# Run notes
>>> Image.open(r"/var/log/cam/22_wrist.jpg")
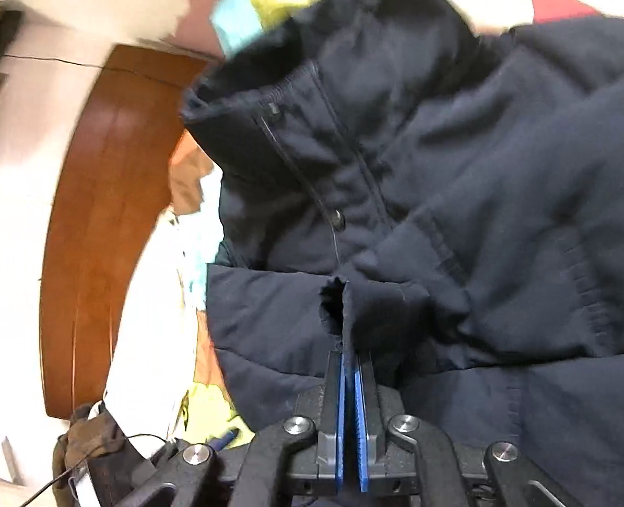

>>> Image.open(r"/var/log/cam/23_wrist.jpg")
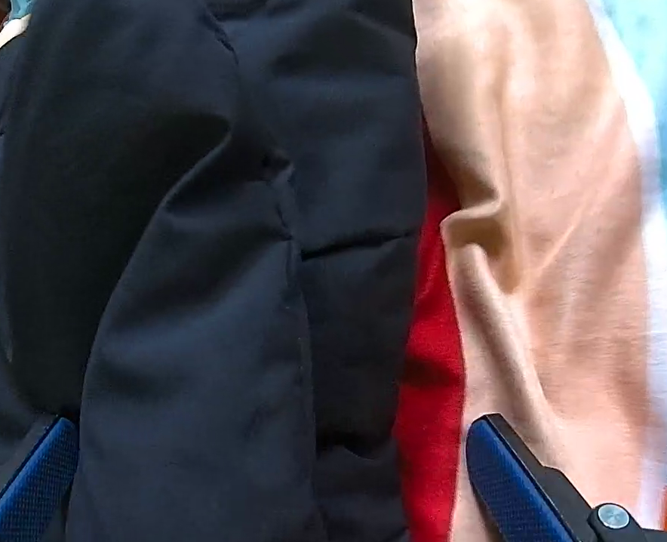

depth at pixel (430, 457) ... 11 cm
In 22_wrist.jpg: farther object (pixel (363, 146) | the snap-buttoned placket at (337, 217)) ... the snap-buttoned placket at (337, 217)
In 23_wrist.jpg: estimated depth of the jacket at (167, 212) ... 8 cm
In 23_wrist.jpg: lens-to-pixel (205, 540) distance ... 7 cm
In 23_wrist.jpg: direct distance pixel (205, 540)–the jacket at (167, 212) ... 6 cm
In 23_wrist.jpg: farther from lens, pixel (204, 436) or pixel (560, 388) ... pixel (560, 388)
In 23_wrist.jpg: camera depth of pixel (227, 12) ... 10 cm
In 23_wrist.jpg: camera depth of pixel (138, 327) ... 8 cm
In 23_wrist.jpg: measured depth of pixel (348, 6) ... 9 cm
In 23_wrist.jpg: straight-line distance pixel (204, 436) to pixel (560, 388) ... 8 cm
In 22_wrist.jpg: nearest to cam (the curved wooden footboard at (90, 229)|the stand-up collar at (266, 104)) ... the stand-up collar
